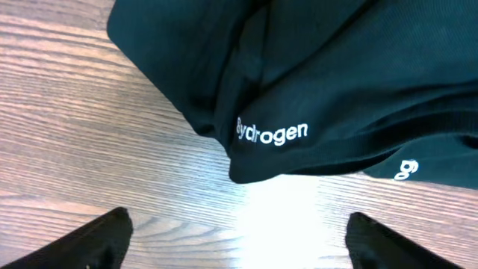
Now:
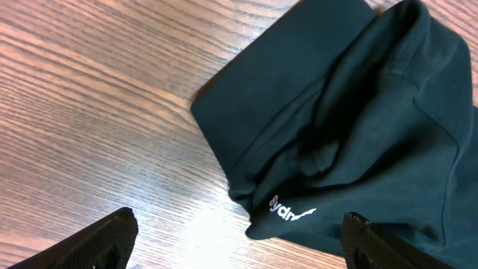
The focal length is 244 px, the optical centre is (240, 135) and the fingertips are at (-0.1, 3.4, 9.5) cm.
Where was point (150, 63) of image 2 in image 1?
[76, 2]
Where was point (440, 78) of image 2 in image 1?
out of view
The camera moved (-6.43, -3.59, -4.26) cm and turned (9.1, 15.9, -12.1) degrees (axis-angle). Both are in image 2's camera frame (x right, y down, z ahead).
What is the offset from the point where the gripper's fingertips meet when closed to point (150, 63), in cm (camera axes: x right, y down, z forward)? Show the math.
In image 1: (76, 2)
Lens distortion: small
With the camera's turn undone = (76, 2) rotated by (-9.1, -15.9, 12.1) degrees = (13, -19)
Parallax in x = 13 - 150 = -137 px
Pixels from centre = 13 - 240 = -227 px
Depth = (focal length * move right - pixels from centre * move ahead) / parallax = (244 * (-6.43) - (-227) * (-4.26)) / (-137) = (-1568.92 - 967.02) / (-137) = -2535.94 / (-137) = 18.5 cm
Right of the camera = (x - centre x) * depth / focal length = (150 - 240) * 18.5 / 244 = -6.8 cm
Down from the camera = (y - centre y) * depth / focal length = (63 - 135) * 18.5 / 244 = -5.5 cm
From the fingertips = (right, down, depth) - fingertips = (-6.8, -5.5, 18.5) - (-0.1, 3.4, 9.5) = (-6.7, -8.9, 9.0) cm
Is that point where the fingertips would close? no
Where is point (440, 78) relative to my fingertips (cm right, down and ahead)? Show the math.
In image 1: out of view, so can't triangulate
Estimated depth ≈ 19.3 cm
Right of the camera ≈ 16.1 cm
Down from the camera ≈ -4.6 cm
From the fingertips = (right, down, depth) - fingertips = (16.1, -4.6, 19.3) - (-0.1, 3.4, 9.5) = (16.2, -8.0, 9.8) cm
Is that point where the fingertips would close? no
